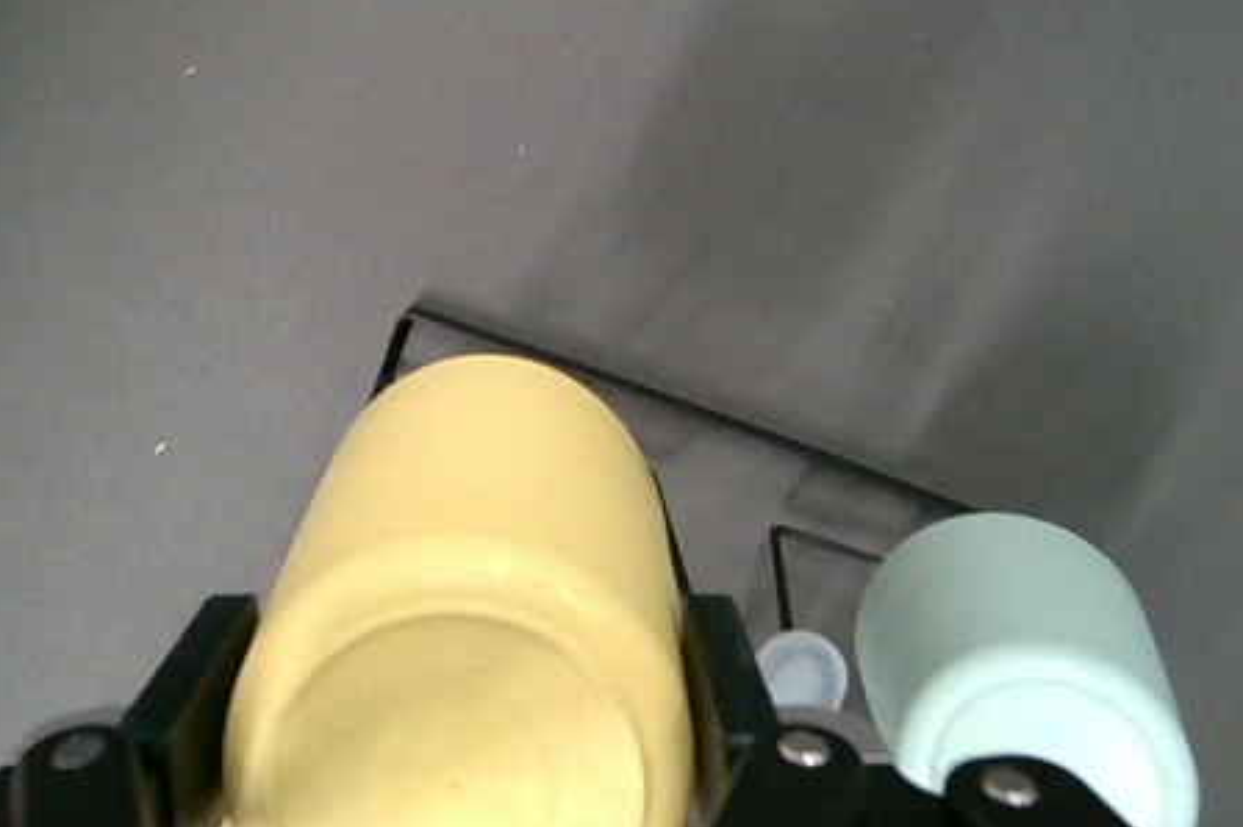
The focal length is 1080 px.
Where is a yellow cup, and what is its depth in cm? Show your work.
Position in the image: (470, 667)
Edge pixels: (248, 649), (678, 649)
Size in the image = 678 - 248 = 430 px
Real size ~ 5.5 cm
Depth = focal length * real size / size in the image = 1080 * 5.5 / 430 = 13.8 cm
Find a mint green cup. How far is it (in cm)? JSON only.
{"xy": [1025, 684], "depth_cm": 21.0}
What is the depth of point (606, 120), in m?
0.35
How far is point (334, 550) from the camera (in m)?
0.14
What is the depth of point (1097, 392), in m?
0.36
